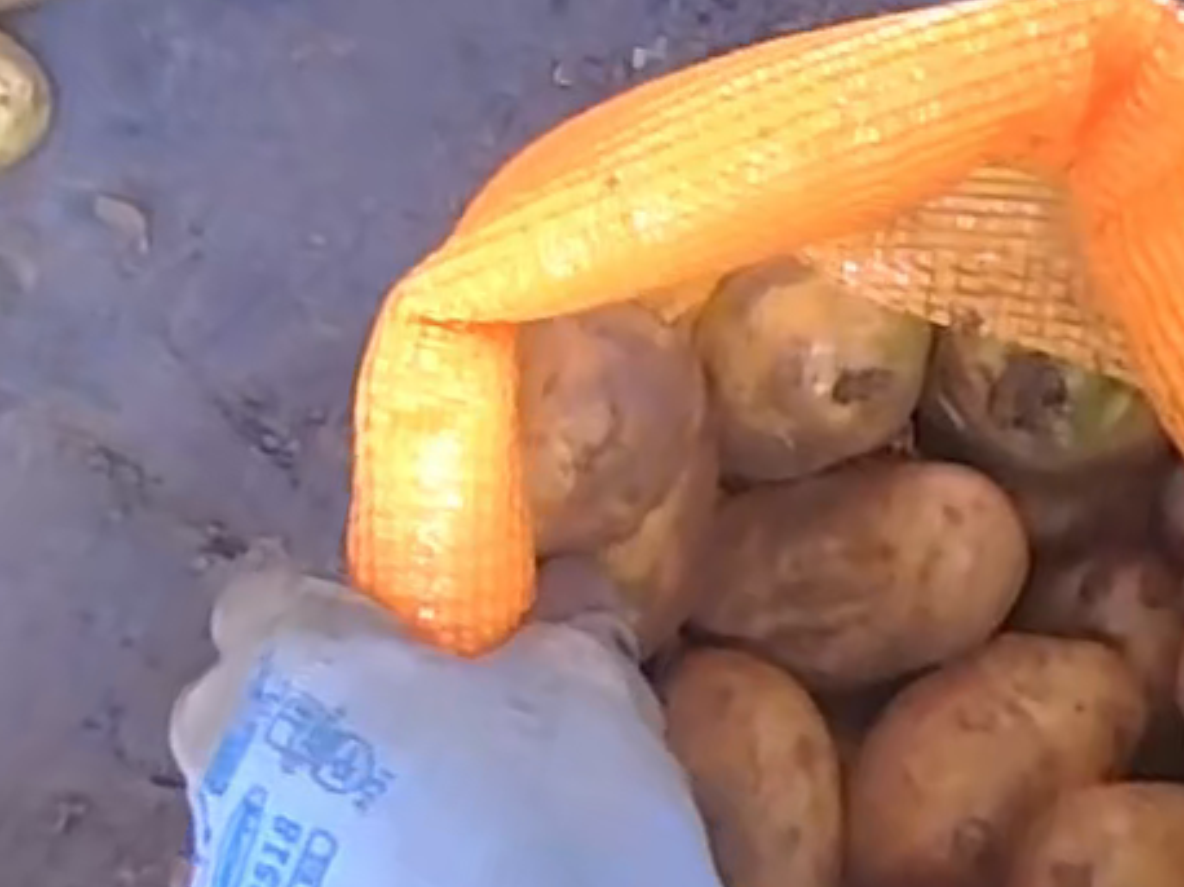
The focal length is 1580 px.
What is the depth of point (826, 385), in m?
0.377
